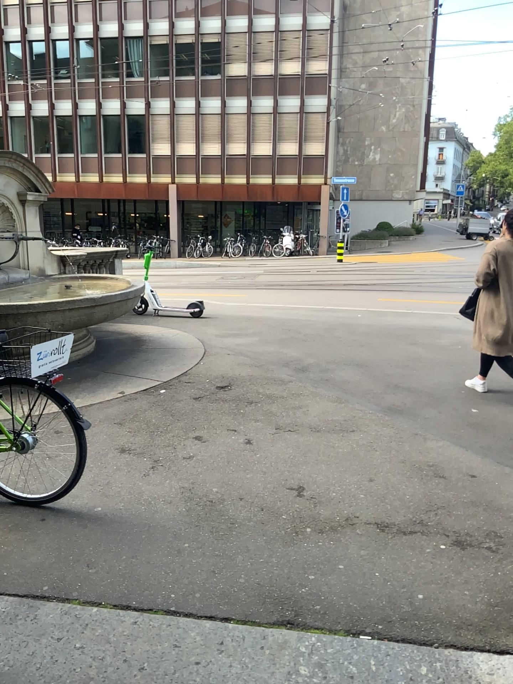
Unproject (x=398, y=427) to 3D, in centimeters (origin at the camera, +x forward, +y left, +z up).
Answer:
(432, -109, -71)

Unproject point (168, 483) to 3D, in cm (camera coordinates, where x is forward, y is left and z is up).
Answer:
(334, 51, -88)

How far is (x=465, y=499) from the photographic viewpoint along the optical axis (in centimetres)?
319

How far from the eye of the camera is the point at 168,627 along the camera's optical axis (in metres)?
2.13

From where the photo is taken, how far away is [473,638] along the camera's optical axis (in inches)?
82.7

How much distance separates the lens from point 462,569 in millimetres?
2539

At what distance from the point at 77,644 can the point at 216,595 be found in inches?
21.9

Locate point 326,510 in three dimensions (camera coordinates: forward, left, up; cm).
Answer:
(306, -38, -95)

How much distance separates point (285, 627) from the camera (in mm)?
2131

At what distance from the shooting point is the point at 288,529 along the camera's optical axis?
2.85 meters

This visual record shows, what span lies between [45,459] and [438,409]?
3.06 m

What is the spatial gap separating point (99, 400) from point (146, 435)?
91 centimetres

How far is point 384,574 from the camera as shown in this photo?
2.49 m

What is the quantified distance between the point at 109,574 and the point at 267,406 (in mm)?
2488

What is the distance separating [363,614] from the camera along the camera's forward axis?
222cm

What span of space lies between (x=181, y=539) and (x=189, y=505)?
14.0 inches

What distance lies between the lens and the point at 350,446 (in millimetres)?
3971
